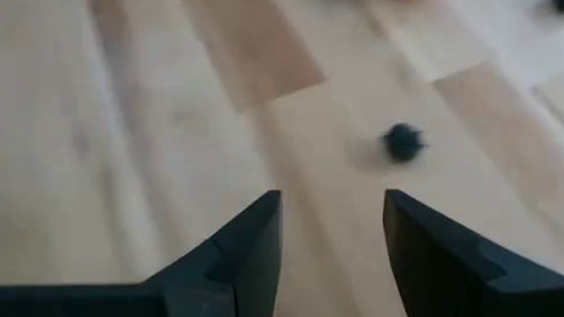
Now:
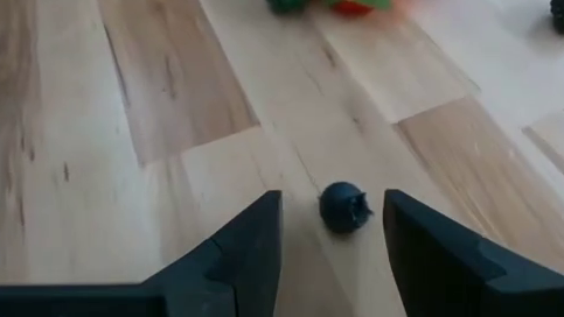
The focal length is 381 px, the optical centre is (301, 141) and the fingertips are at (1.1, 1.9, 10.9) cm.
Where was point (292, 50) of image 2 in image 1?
[342, 19]
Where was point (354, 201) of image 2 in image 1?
[411, 137]
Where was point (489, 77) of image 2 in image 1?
[504, 45]
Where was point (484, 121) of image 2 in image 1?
[501, 82]
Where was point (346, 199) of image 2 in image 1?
[406, 135]
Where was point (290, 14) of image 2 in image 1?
out of view
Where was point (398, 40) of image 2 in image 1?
[429, 12]
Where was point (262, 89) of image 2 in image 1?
[324, 51]
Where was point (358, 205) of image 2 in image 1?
[413, 141]
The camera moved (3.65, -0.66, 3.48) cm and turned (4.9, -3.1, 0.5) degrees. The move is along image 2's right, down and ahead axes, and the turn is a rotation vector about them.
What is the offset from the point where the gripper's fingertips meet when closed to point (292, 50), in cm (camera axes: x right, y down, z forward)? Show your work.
Match in image 1: (342, 19)
Lens distortion: small
Without the rotation = (342, 19) rotated by (-4.9, 3.1, -0.5) degrees = (361, 53)
Parallax in x = 361 - 292 = 69 px
Pixels from centre = 361 - 301 = 60 px
Depth = (focal length · move right - pixels from centre · move ahead) / parallax = (381 · 3.65 - 60 · 3.48) / 69 = (1390.65 - 208.8) / 69 = 1181.85 / 69 = 17.1 cm
Right of the camera = (x - centre x) · depth / focal length = (292 - 301) · 17.1 / 381 = -0.4 cm
Down from the camera = (y - centre y) · depth / focal length = (50 - 141) · 17.1 / 381 = -4.1 cm
From the fingertips = (right, down, depth) - fingertips = (-0.4, -4.1, 17.1) - (1.1, 1.9, 10.9) = (-1.5, -6.0, 6.2) cm
If I closed now, would that point be between the fingertips? no
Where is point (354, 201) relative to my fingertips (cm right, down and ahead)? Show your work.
Match in image 1: (411, 137)
Lens distortion: small
Without the rotation = (411, 137) rotated by (-4.9, 3.1, -0.5) degrees = (434, 169)
Parallax in x = 434 - 354 = 80 px
Pixels from centre = 434 - 301 = 133 px
Depth = (focal length · move right - pixels from centre · move ahead) / parallax = (381 · 3.65 - 133 · 3.48) / 80 = (1390.65 - 462.84) / 80 = 927.81 / 80 = 11.6 cm
Right of the camera = (x - centre x) · depth / focal length = (354 - 301) · 11.6 / 381 = 1.6 cm
Down from the camera = (y - centre y) · depth / focal length = (201 - 141) · 11.6 / 381 = 1.8 cm
From the fingertips = (right, down, depth) - fingertips = (1.6, 1.8, 11.6) - (1.1, 1.9, 10.9) = (0.5, -0.1, 0.7) cm
If I closed now, would that point be between the fingertips? maybe
